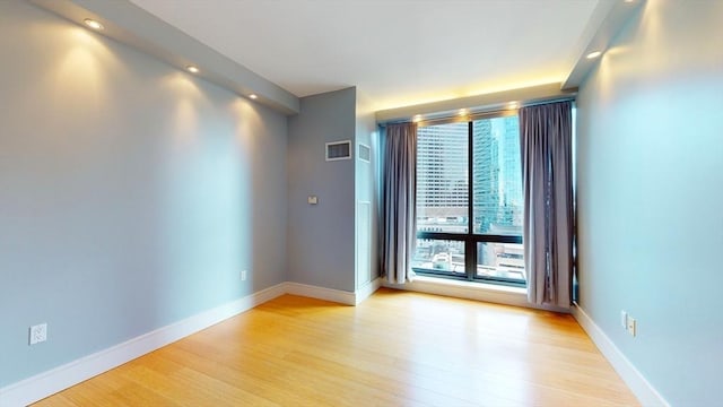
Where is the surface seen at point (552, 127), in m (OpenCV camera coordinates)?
(2.20, -0.88, 3.21)

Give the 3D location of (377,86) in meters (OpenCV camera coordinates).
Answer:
(0.20, -1.44, 3.44)

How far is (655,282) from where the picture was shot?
1.63 meters

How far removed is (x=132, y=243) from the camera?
2.26 metres

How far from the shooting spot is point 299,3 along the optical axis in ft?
6.65

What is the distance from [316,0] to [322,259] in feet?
9.10

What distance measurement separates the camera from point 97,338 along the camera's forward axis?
2041 millimetres

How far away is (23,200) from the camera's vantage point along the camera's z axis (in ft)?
5.63

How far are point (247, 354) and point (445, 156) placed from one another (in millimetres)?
3318

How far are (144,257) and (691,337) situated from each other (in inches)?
140

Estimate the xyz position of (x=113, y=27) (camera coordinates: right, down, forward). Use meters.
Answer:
(-1.75, -1.24, 1.97)

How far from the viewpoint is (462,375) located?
203 cm

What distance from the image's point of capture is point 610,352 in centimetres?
220

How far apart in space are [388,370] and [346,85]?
3049 millimetres

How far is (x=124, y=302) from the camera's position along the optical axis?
2.19 m

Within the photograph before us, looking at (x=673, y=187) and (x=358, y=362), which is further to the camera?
(x=358, y=362)

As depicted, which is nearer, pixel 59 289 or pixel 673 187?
pixel 673 187

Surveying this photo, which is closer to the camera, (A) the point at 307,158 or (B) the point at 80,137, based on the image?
(B) the point at 80,137

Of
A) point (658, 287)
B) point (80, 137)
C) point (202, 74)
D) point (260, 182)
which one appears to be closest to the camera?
point (658, 287)

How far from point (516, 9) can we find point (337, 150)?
2.26 meters

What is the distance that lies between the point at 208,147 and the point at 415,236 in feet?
9.15

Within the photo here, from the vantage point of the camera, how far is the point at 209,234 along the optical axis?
114 inches

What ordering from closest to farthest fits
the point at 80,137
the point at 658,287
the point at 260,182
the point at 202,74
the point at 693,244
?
the point at 693,244
the point at 658,287
the point at 80,137
the point at 202,74
the point at 260,182
